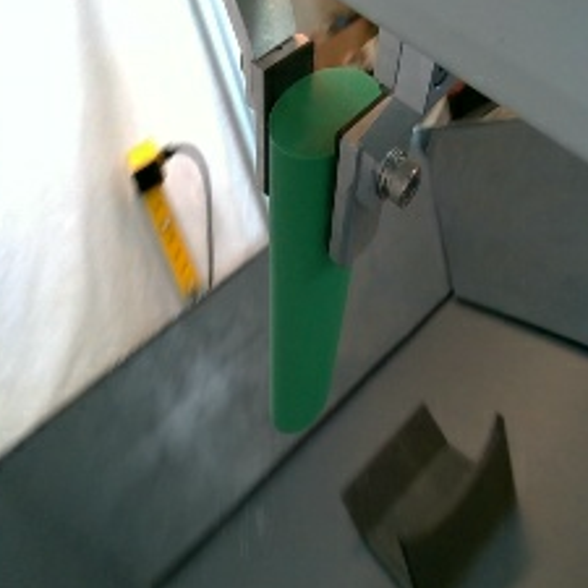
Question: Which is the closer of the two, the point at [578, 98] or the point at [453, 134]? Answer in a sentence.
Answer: It's the point at [578, 98].

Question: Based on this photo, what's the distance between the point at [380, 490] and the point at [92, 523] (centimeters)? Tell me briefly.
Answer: Somewhere around 33.5 cm.

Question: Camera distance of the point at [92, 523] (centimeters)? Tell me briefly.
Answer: Looks like 47.7 cm.

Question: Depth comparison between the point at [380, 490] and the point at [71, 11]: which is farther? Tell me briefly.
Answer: Farther: the point at [71, 11]

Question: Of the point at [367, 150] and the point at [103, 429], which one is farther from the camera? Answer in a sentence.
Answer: The point at [103, 429] is the farther one.

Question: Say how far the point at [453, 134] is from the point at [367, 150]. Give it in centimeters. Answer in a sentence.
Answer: It comes to 63.1 cm.

